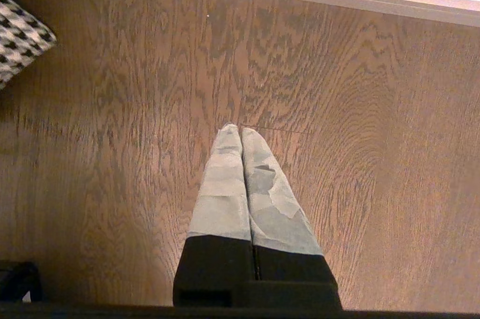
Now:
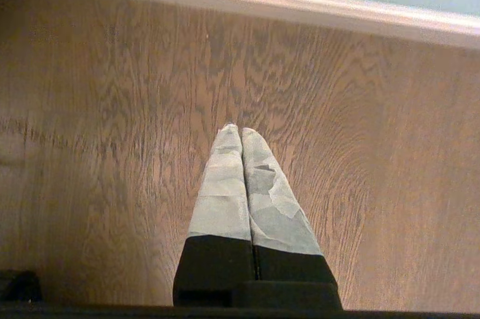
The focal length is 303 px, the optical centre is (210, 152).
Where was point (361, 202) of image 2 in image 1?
[367, 192]
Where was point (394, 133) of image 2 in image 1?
[404, 120]
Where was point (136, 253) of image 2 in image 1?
[136, 243]
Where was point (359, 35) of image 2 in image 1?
[371, 15]
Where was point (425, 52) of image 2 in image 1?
[441, 33]
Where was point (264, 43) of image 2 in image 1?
[269, 23]
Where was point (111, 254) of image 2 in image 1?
[110, 244]
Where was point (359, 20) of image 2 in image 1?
out of view
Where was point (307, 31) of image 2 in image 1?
[315, 10]
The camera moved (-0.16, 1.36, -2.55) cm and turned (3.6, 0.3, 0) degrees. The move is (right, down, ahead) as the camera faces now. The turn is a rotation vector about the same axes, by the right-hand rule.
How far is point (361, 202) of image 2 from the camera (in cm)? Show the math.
Same point in image 1: (367, 192)
Lens distortion: small
Without the rotation = (367, 192) rotated by (-3.6, -0.3, 0) degrees = (367, 211)
Disparity in y = 211 - 202 = 9 px, too small to triangulate
Depth by eye ≈ 61.9 cm
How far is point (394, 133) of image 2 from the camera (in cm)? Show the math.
Same point in image 1: (404, 120)
Lens distortion: small
Without the rotation = (404, 120) rotated by (-3.6, -0.3, 0) degrees = (401, 139)
Disparity in x = 401 - 394 = 7 px, too small to triangulate
Depth by eye ≈ 60.7 cm
